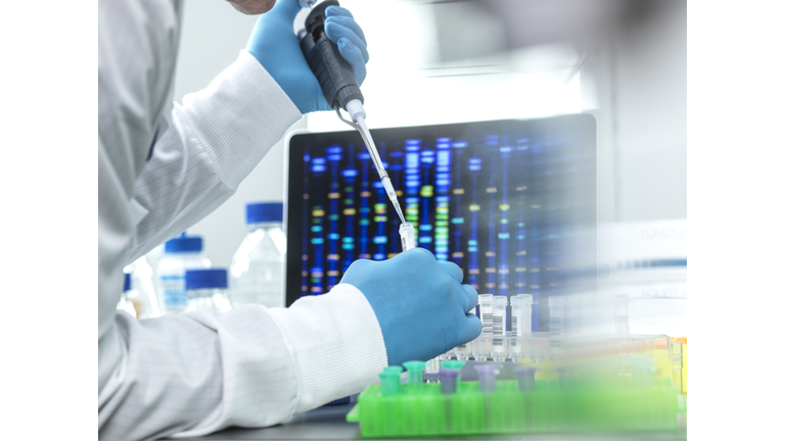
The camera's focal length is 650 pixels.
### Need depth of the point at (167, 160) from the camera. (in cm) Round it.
From the lens, the point at (167, 160) is about 55 cm away.

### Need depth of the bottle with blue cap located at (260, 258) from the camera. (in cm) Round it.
From the lens, the bottle with blue cap located at (260, 258) is about 85 cm away.

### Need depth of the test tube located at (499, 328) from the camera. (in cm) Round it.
From the lens, the test tube located at (499, 328) is about 50 cm away.

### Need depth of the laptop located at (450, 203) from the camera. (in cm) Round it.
From the lens, the laptop located at (450, 203) is about 64 cm away.

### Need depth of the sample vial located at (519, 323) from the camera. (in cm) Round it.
From the lens, the sample vial located at (519, 323) is about 50 cm away.

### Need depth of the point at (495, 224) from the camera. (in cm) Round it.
From the lens, the point at (495, 224) is about 62 cm away.

